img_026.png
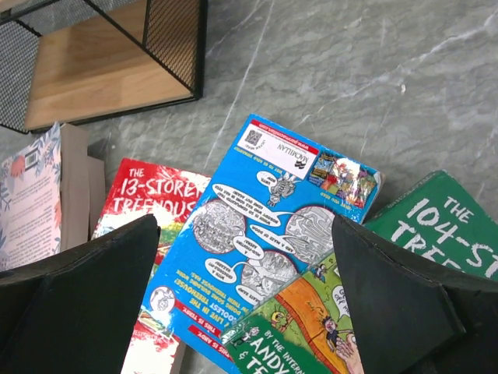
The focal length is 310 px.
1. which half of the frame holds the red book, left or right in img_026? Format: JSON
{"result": "left"}
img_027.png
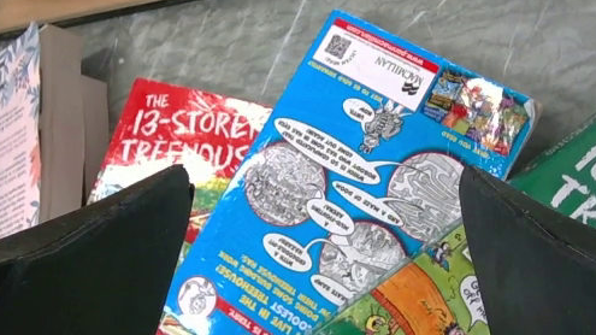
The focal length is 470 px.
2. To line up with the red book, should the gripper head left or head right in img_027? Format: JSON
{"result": "left"}
